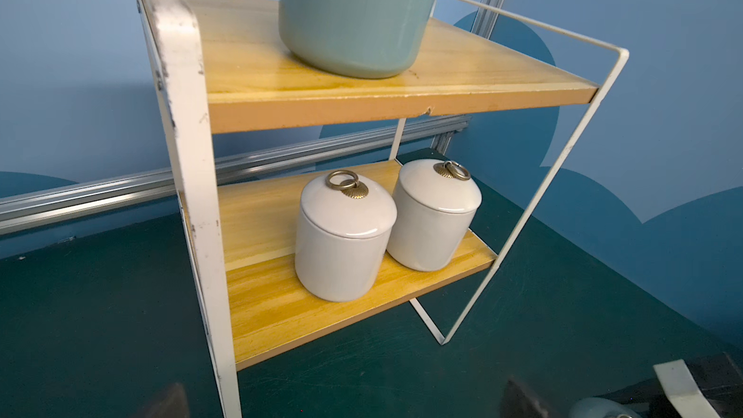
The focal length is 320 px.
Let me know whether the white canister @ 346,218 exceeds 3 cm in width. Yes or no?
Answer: Yes
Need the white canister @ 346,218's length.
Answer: 95 mm
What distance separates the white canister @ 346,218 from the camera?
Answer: 218 mm
